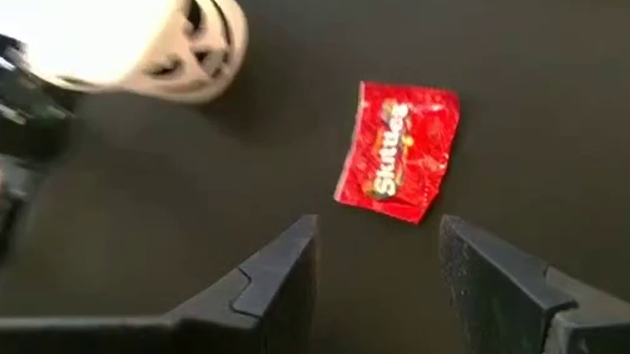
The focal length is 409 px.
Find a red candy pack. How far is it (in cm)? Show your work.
Position in the image: (398, 151)
Endpoints: (383, 213), (414, 84)
Apparent span = sqrt((414 - 383)**2 + (213 - 84)**2) = 133 px
Real span ~ 8.6 cm
Depth = focal length * real span / apparent span = 409 * 8.6 / 133 = 26.4 cm
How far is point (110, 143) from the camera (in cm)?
44.3
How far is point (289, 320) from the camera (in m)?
0.074
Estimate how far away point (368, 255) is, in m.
0.266
